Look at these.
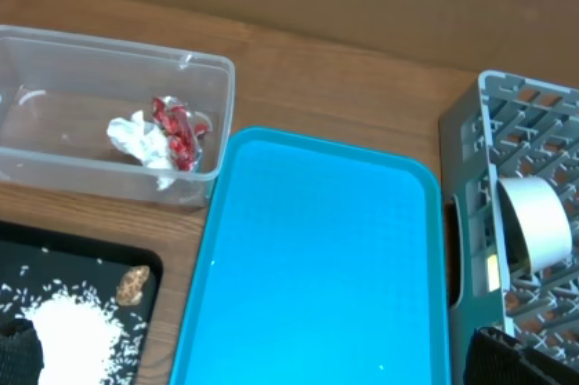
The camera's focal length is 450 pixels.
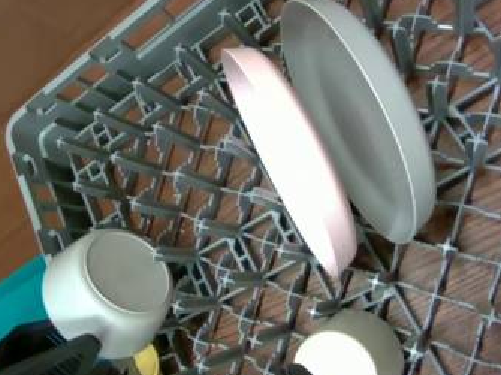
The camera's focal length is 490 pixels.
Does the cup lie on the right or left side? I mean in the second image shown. left
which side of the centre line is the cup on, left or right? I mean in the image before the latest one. right
